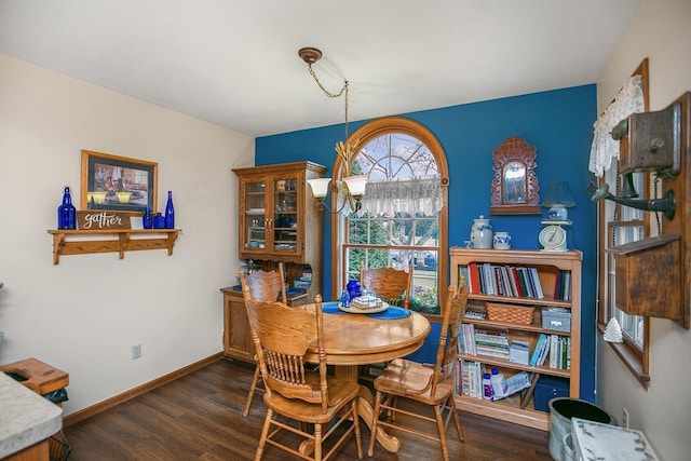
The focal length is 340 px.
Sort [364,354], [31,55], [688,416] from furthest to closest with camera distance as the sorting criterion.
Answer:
[31,55]
[364,354]
[688,416]

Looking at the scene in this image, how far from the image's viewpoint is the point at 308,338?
1707mm

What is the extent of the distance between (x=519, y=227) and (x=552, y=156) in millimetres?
636

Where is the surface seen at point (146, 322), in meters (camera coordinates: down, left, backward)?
(0.85, 1.83, -3.10)

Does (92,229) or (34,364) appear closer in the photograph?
(34,364)

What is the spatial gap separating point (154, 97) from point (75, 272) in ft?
5.25

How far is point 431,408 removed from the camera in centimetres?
278

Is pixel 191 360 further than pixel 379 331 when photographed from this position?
Yes

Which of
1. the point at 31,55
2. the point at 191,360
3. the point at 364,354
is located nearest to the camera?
the point at 364,354

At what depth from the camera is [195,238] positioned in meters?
3.56

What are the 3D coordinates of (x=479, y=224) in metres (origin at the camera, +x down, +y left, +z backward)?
(-0.06, -1.14, -2.86)

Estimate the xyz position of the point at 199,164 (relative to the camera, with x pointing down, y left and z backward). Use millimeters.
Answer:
(-703, 1561, -3588)

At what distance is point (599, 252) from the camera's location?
2.57 meters

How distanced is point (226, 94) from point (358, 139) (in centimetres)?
137

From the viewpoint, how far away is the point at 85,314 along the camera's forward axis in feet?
8.76

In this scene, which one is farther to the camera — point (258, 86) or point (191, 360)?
point (191, 360)

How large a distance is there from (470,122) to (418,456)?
107 inches

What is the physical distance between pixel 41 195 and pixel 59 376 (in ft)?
4.26

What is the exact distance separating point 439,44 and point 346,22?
628 millimetres

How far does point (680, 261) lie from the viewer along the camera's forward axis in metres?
1.21

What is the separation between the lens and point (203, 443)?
2.32 meters

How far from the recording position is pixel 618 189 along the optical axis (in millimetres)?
2240

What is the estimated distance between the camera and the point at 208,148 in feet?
12.1
